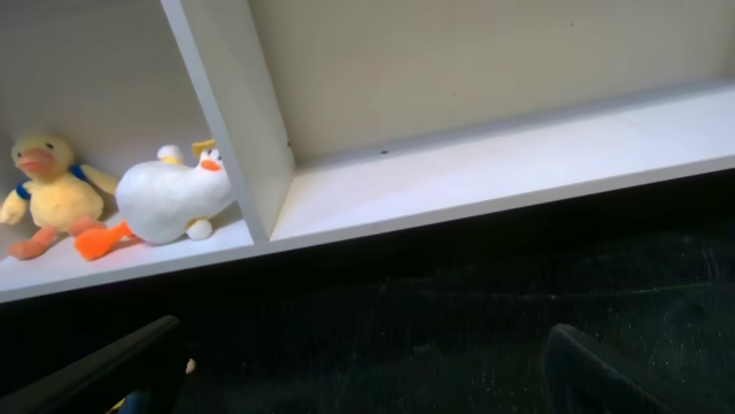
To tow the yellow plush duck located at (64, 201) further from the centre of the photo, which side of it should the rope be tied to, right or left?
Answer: Left.
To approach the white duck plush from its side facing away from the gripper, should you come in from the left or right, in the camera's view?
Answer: Left.
